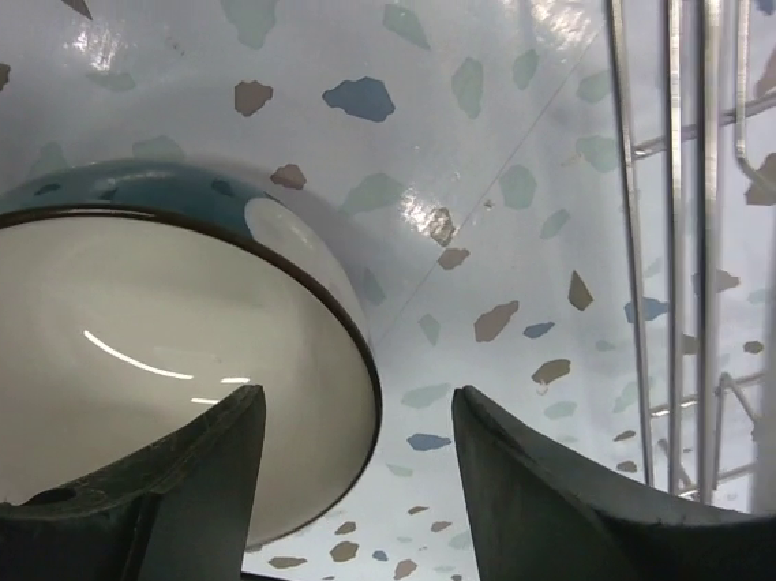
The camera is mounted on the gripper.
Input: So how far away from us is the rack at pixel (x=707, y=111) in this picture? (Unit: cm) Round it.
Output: 16 centimeters
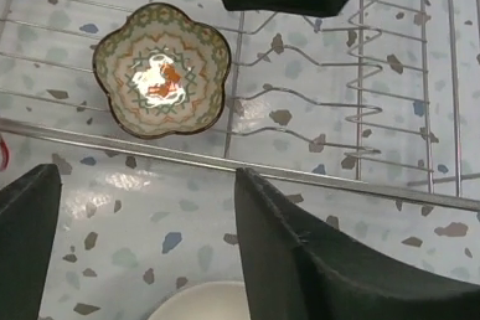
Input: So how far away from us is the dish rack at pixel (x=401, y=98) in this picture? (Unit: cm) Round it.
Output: 44 centimeters
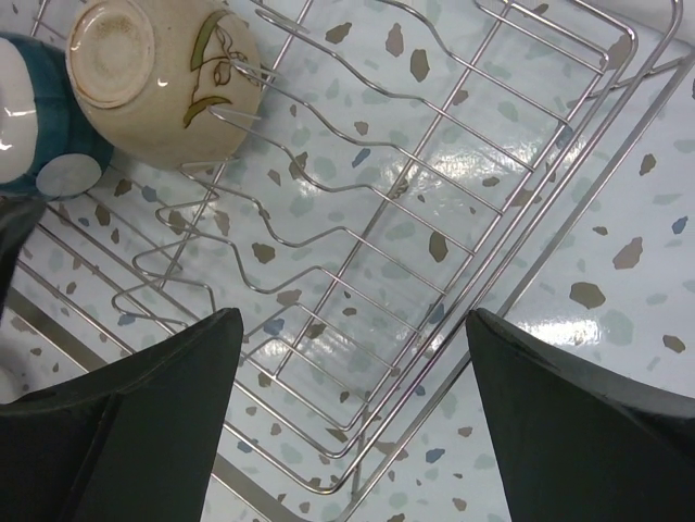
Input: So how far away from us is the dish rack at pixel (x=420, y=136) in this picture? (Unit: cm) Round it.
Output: 28 centimeters
